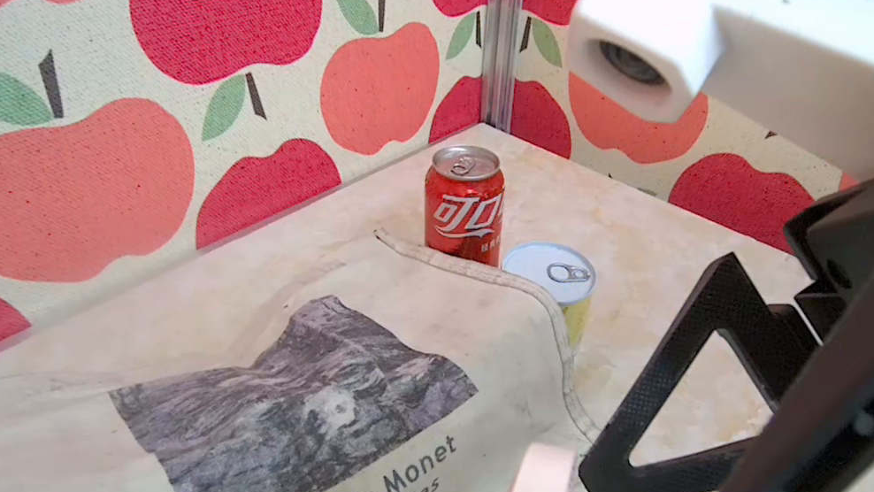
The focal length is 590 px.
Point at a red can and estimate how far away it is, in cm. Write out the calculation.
Position in the image: (463, 179)
Endpoints: (425, 202), (501, 206)
Size in pixels = √((501 - 425)² + (206 - 202)²) = 76 px
Physical size ≈ 6.0 cm
Depth = focal length × physical size / size in pixels = 590 × 6.0 / 76 = 46.6 cm
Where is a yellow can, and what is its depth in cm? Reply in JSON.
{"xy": [546, 264], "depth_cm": 47.6}
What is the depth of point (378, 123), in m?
0.723
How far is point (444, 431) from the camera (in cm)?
33.0
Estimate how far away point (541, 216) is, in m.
0.647
